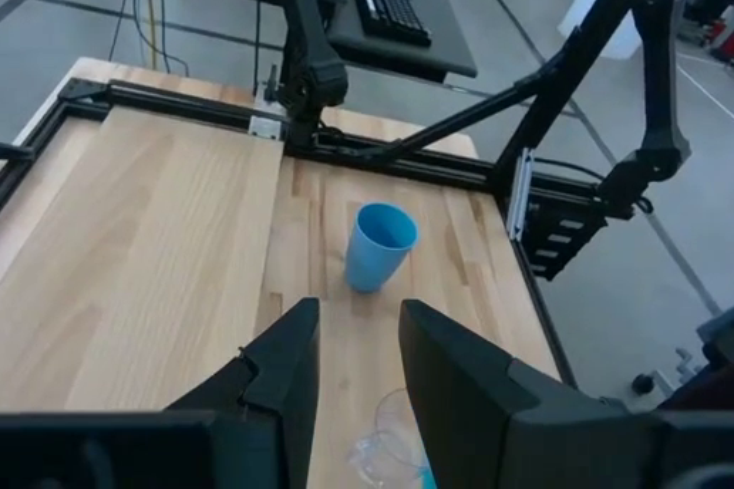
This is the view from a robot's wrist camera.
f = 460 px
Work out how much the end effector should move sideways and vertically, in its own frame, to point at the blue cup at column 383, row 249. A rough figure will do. Right by 2 inches / down by 5 inches.
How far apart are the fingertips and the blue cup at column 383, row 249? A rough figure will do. Approx. 17 inches.
